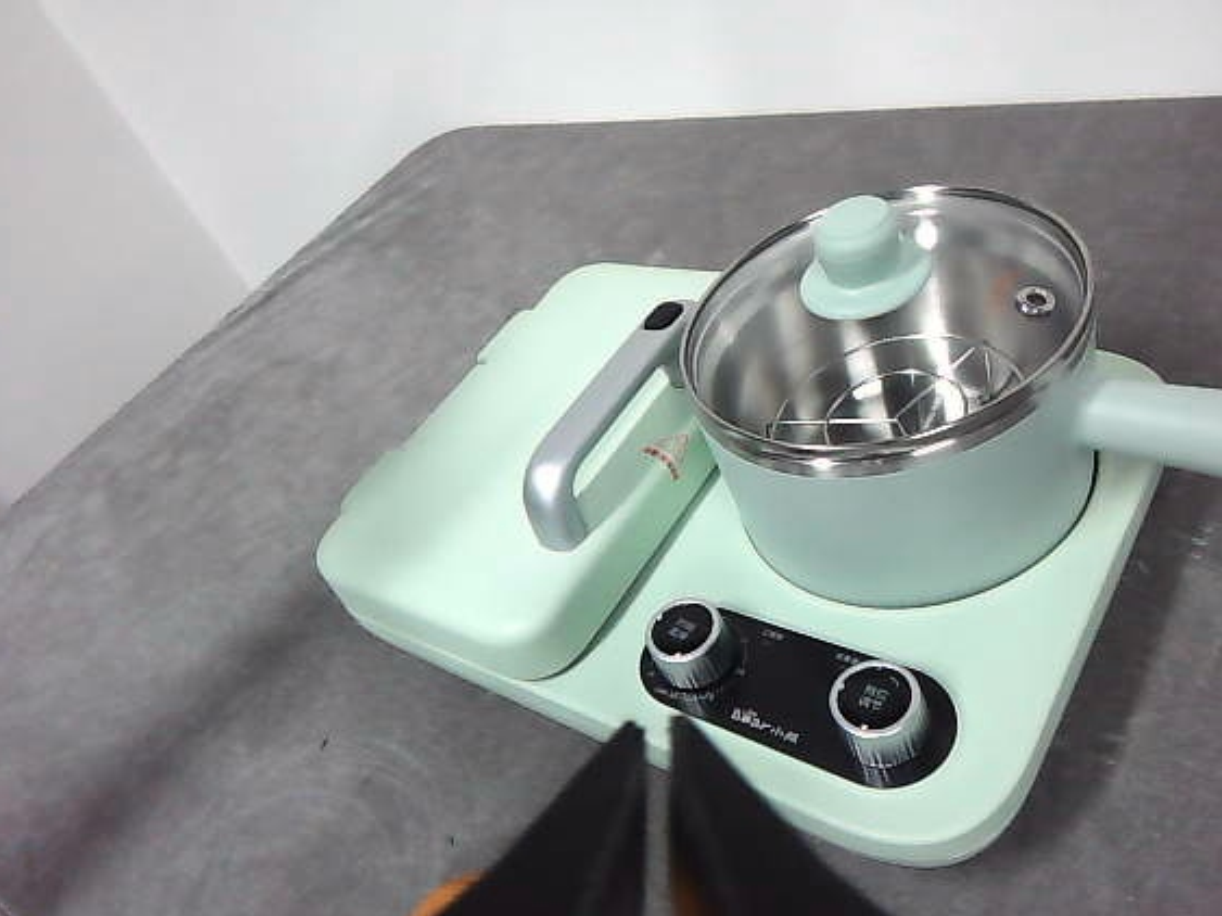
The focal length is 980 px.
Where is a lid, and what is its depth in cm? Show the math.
Position in the image: (899, 324)
Endpoints: (694, 391), (1088, 264)
Apparent size = √((1088 − 694)² + (391 − 264)²) = 414 px
Physical size ≈ 15.3 cm
Depth = focal length × physical size ÷ apparent size = 980 × 15.3 ÷ 414 = 36.2 cm
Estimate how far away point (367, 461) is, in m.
0.694
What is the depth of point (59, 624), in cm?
68.3
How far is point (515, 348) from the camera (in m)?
0.561
